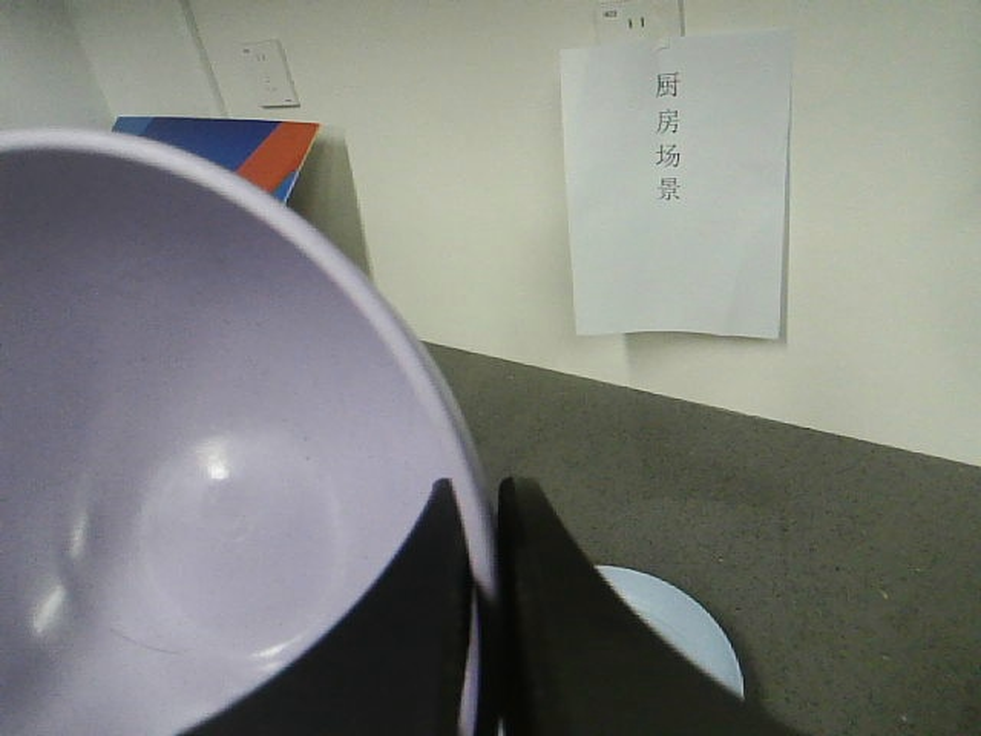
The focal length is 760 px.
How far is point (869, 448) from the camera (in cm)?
77.1
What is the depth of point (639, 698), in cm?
6.3
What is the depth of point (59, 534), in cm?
17.4
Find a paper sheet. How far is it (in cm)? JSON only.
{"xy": [676, 123], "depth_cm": 73.4}
